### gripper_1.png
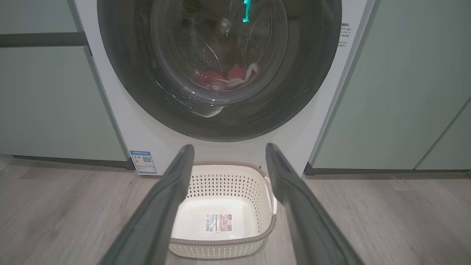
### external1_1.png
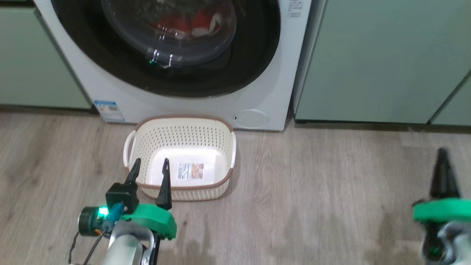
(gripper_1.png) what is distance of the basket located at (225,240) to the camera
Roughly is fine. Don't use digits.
three hundred eighty-eight millimetres
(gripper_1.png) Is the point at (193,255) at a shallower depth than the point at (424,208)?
yes
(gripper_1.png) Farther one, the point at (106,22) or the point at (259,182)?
the point at (259,182)
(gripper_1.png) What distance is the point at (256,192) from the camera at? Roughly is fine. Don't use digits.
five hundred ninety-two millimetres
